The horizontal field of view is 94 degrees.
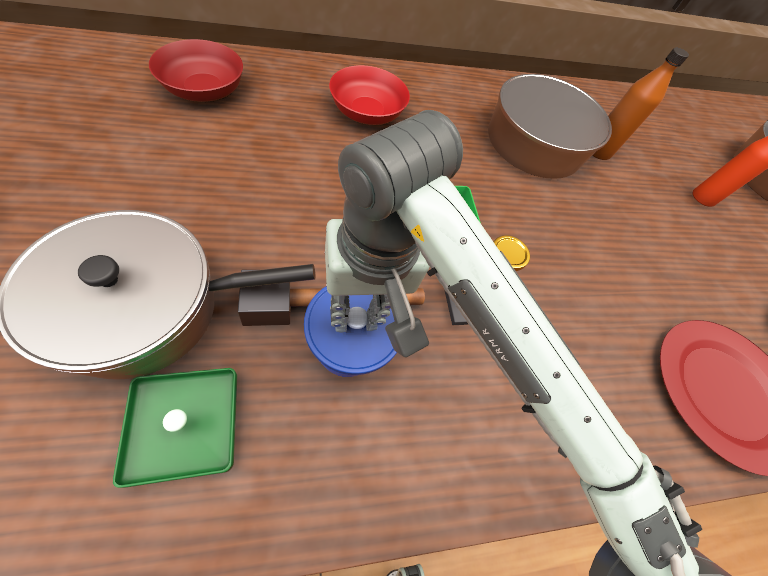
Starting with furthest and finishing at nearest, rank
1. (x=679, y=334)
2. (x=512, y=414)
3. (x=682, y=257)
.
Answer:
1. (x=682, y=257)
2. (x=679, y=334)
3. (x=512, y=414)

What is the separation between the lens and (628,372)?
610 millimetres

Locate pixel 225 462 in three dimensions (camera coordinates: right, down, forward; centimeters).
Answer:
(-20.1, 22.1, 45.2)

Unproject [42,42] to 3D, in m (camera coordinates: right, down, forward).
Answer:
(-0.739, -0.532, 0.772)

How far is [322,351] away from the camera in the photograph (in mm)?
430

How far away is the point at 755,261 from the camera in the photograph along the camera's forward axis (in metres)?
0.797

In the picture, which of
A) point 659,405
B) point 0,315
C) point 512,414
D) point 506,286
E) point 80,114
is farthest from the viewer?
point 80,114

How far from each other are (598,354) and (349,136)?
2.147 feet

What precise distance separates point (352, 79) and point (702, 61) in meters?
1.175

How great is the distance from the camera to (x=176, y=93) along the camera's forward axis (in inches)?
28.18

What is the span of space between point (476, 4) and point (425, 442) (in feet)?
3.512

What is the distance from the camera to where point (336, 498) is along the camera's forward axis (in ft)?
1.494

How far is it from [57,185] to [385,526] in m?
0.751

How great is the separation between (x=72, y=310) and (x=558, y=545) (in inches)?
62.72

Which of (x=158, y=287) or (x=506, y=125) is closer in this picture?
(x=158, y=287)

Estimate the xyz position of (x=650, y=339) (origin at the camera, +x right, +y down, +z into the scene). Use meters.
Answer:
(0.486, 0.094, 0.651)

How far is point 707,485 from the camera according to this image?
1.767ft

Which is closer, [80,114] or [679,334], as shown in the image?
[679,334]

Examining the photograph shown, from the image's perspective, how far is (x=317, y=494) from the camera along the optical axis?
45.4 centimetres

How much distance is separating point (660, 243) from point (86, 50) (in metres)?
1.324

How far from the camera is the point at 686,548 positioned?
21.1cm

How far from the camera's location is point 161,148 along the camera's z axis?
0.684 metres

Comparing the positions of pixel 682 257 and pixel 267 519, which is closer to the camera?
pixel 267 519
